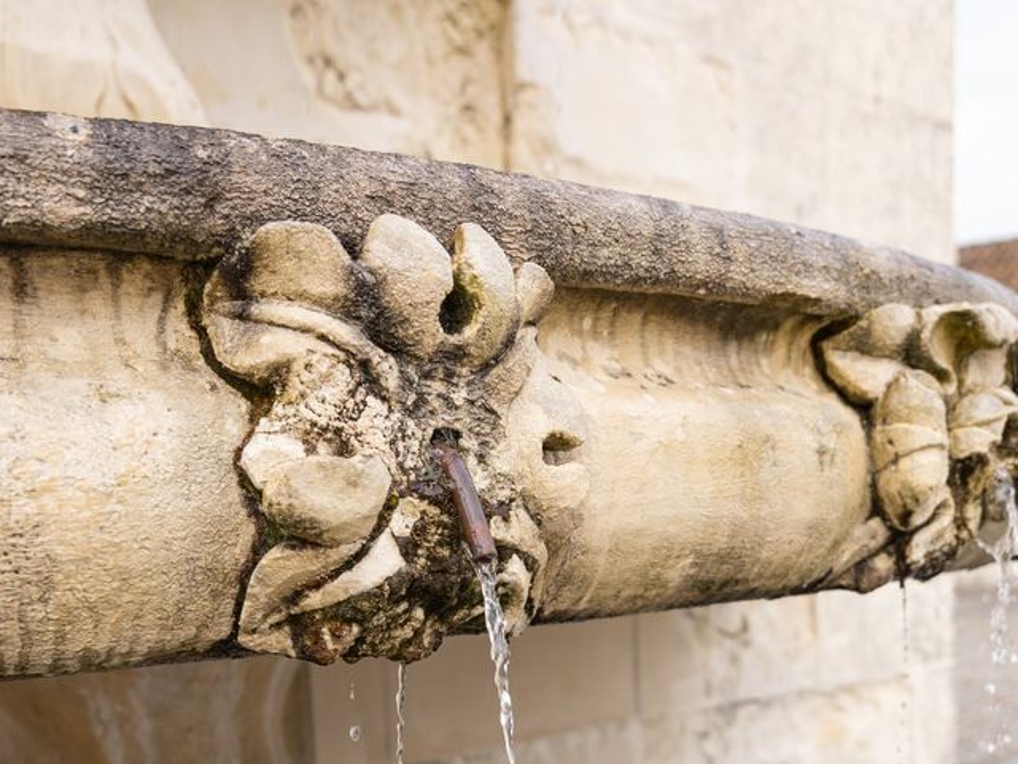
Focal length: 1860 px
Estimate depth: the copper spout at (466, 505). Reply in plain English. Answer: The z-distance from the camera to the copper spout at (466, 505) is 4.2 ft.
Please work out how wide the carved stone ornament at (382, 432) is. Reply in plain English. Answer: Width-wise, the carved stone ornament at (382, 432) comes in at 0.8 ft.
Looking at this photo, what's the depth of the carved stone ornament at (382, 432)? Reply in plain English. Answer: From the viewpoint of this photo, the carved stone ornament at (382, 432) is 4.2 ft away.
